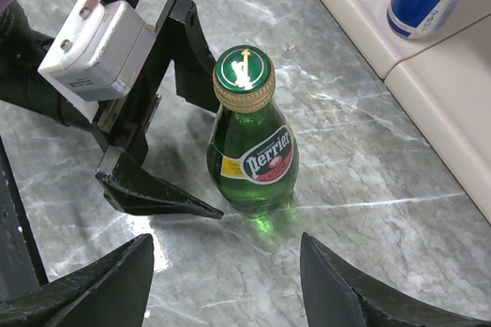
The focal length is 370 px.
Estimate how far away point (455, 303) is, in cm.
30.2
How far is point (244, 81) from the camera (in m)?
0.161
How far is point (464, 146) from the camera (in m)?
0.308
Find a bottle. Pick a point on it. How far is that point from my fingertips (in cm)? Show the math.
Where the fingertips would meet: at (224, 244), depth ≈ 14.9 cm
Bottle: at (252, 149), depth ≈ 20.7 cm
Forward = object depth - fingertip depth = 20.7 - 14.9 = 5.8 cm
Right of the fingertips ≈ 1.4 cm
Down from the fingertips ≈ -4.6 cm
Distance = √(forward² + right² + down²) = √(5.8² + 1.4² + (-4.6)²) = 7.5 cm
